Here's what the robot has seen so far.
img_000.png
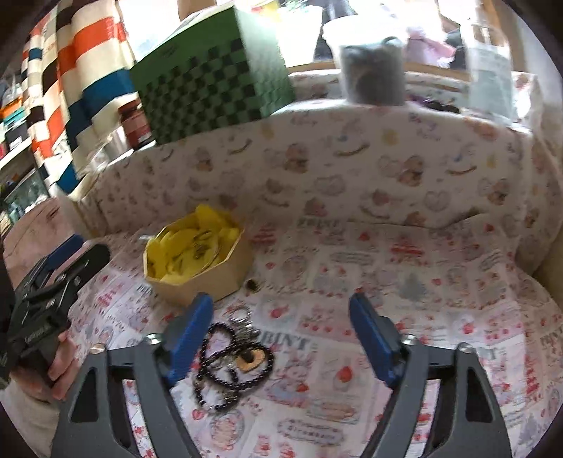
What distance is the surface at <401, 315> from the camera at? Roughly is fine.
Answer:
The surface at <401, 315> lies at roughly 156 millimetres from the camera.
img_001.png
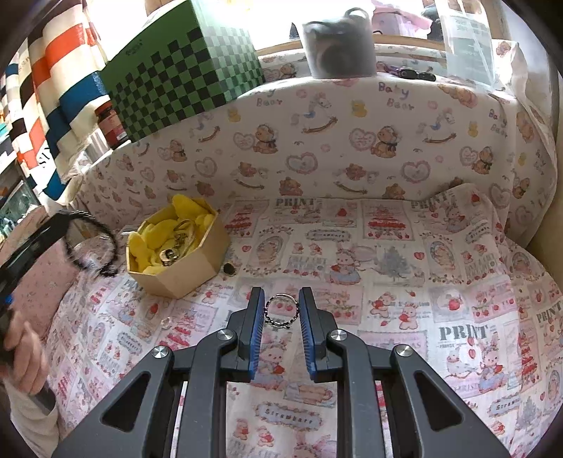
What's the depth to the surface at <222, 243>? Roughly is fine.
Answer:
The distance from the camera to the surface at <222, 243> comes out to 229 millimetres.
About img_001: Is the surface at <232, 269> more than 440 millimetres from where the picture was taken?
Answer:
No.
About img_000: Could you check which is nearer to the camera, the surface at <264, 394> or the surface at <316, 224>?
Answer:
Between the surface at <316, 224> and the surface at <264, 394>, the nearer to the camera turns out to be the surface at <264, 394>.
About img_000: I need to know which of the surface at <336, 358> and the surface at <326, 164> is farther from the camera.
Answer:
Between the surface at <336, 358> and the surface at <326, 164>, the greater distance from the camera belongs to the surface at <326, 164>.
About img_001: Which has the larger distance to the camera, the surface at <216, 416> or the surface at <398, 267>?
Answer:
When the surface at <216, 416> and the surface at <398, 267> are compared by camera distance, the farther is the surface at <398, 267>.
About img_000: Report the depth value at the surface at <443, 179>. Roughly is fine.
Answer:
The surface at <443, 179> sits 186 millimetres from the camera.
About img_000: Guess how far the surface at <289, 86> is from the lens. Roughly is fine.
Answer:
The distance from the camera to the surface at <289, 86> comes out to 250 millimetres.
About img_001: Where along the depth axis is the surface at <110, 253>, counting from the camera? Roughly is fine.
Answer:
Seen from the camera, the surface at <110, 253> lies at a depth of 302 millimetres.
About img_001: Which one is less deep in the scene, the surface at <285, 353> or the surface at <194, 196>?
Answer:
Weighing the surface at <285, 353> against the surface at <194, 196> for camera distance, the nearer is the surface at <285, 353>.
